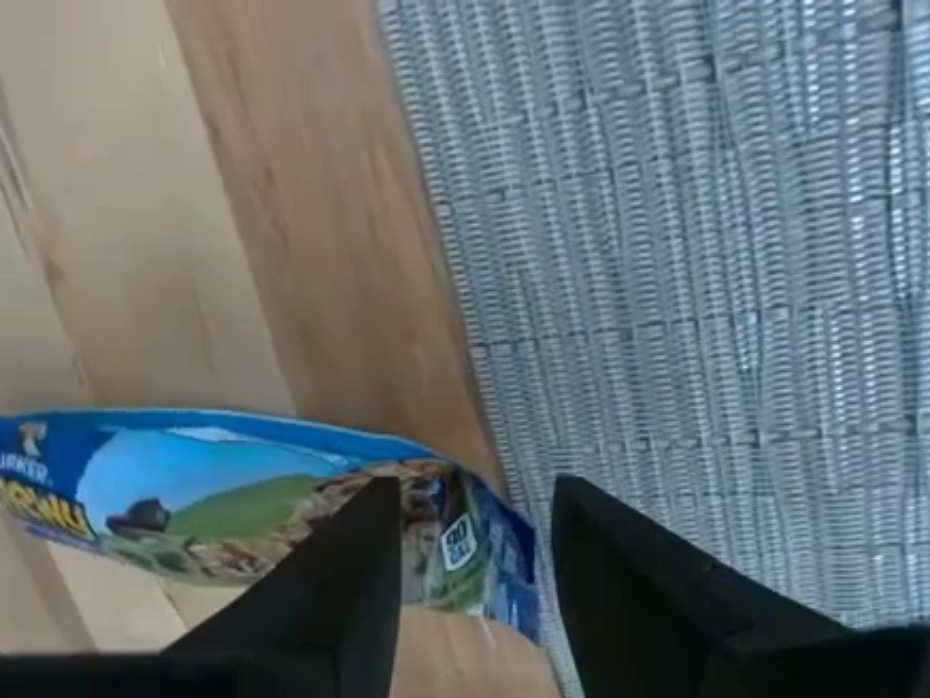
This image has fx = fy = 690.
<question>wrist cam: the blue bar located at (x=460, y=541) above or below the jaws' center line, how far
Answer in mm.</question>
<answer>10 mm down.</answer>
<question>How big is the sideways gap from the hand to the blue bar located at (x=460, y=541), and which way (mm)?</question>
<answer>2 mm to the left.</answer>
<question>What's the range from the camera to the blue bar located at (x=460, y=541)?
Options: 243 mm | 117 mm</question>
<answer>117 mm</answer>
